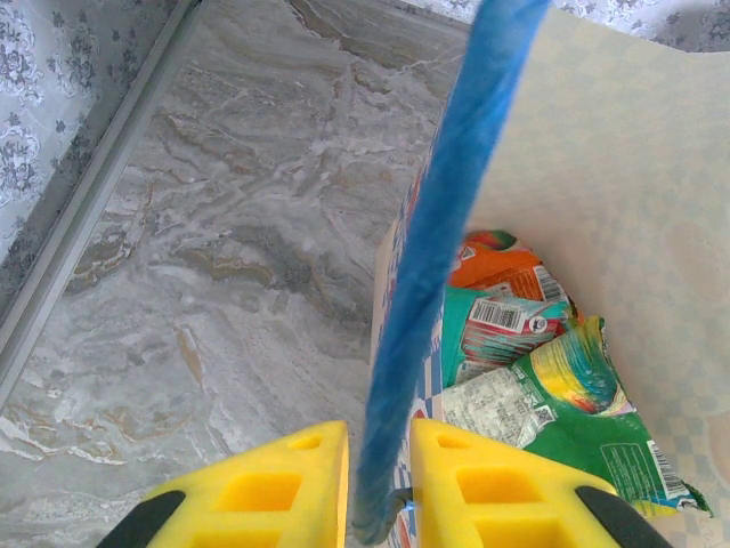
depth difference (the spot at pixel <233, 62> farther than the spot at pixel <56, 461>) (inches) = 5.7
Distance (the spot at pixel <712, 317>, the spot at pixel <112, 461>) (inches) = 16.5
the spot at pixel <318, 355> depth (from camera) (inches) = 15.1
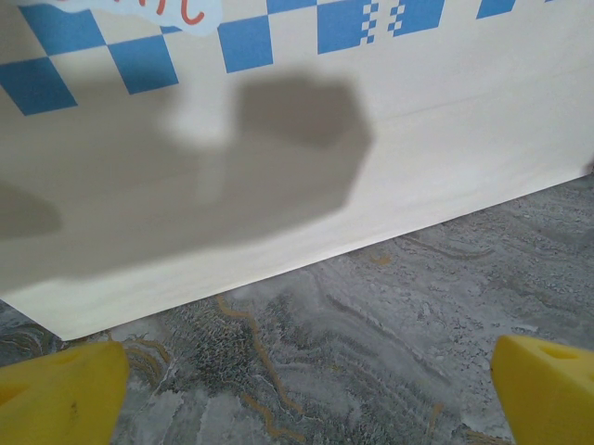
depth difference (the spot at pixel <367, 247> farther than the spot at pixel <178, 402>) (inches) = 1.5
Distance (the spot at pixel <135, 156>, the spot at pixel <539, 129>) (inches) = 6.2
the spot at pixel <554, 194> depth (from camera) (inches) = 7.7
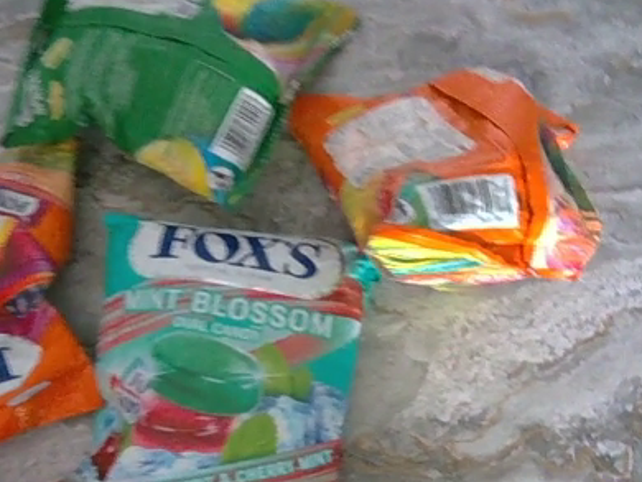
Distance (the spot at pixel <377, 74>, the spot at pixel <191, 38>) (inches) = 3.8
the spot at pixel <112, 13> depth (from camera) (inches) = 12.2
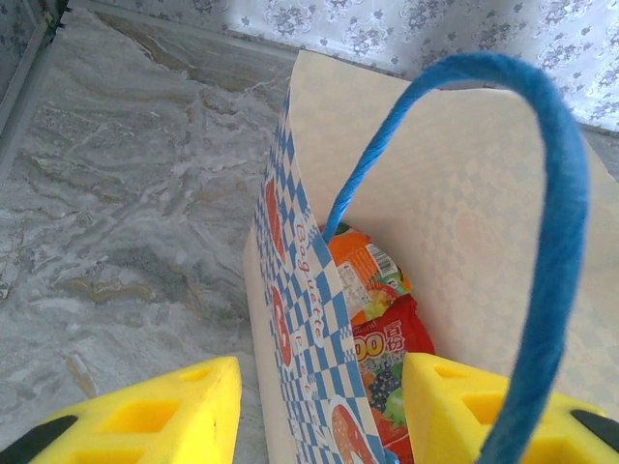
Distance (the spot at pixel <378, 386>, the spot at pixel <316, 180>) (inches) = 7.3
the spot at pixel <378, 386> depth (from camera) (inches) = 12.9
